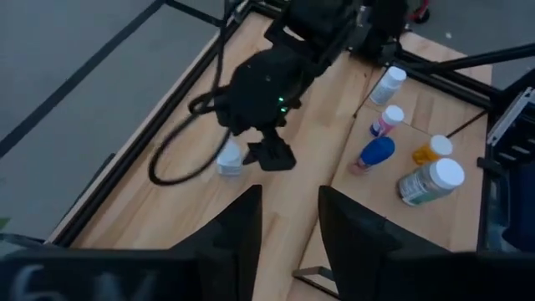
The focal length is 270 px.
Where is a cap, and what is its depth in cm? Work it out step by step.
Position in the image: (446, 171)
Endpoints: (439, 159), (454, 187)
Apparent size = √((454 − 439)² + (187 − 159)²) = 32 px
True size ≈ 5.1 cm
Distance = focal length × true size / apparent size = 270 × 5.1 / 32 = 43.0 cm
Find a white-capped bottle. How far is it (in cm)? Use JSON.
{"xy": [229, 158], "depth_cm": 50.2}
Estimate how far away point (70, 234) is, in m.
0.474
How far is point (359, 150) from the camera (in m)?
0.586
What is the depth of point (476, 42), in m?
2.255
